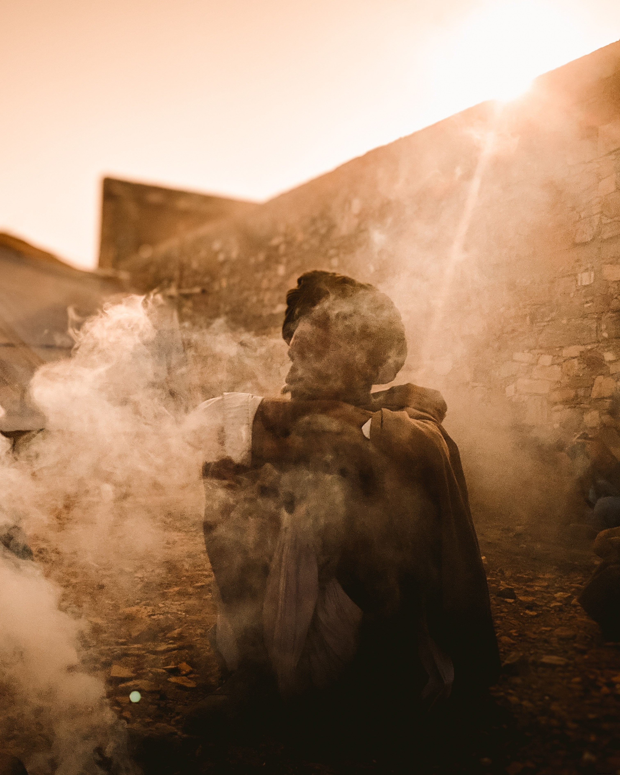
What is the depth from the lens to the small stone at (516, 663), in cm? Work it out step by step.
Opposite edges: (501, 665), (528, 665)
Actual size across the line of sight ≈ 12.0 cm
Size in the image = 528 - 501 = 27 px
Focal length ≈ 450 px
Depth = focal length * actual size / size in the image = 450 * 12.0 / 27 = 200.0 cm
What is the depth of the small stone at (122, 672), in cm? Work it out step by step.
Opposite edges: (110, 670), (135, 673)
Actual size across the line of sight ≈ 12.1 cm
Size in the image = sqrt((135 - 110)^2 + (673 - 670)^2) = 25 px
Depth = focal length * actual size / size in the image = 450 * 12.1 / 25 = 217.8 cm
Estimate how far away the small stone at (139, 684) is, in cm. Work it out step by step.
Opposite edges: (119, 684), (160, 687)
Actual size across the line of sight ≈ 18.9 cm
Size in the image = sqrt((160 - 119)^2 + (687 - 684)^2) = 41 px
Depth = focal length * actual size / size in the image = 450 * 18.9 / 41 = 207.4 cm
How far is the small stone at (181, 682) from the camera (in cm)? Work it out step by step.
Opposite edges: (169, 677), (196, 685)
Actual size across the line of sight ≈ 13.0 cm
Size in the image = sqrt((196 - 169)^2 + (685 - 677)^2) = 28 px
Depth = focal length * actual size / size in the image = 450 * 13.0 / 28 = 208.9 cm
